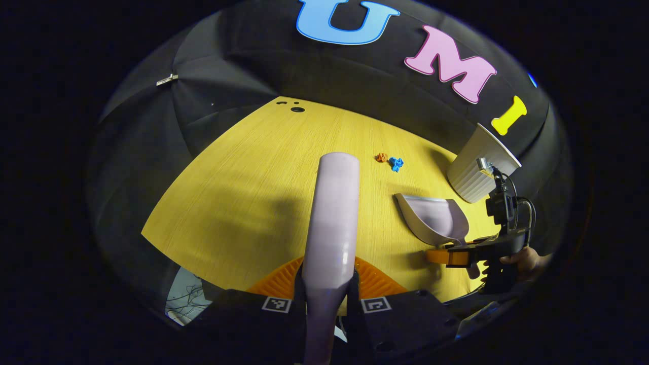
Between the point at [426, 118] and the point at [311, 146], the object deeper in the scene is the point at [426, 118].
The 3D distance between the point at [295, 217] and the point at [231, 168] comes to 20.0 cm.
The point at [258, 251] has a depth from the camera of 22.6 cm.
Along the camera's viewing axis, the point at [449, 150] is 62.9 cm out.
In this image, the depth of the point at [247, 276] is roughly 19.3 cm.
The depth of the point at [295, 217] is 28.7 cm.
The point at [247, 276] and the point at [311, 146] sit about 37.9 cm from each other.
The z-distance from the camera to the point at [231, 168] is 32.8 cm.
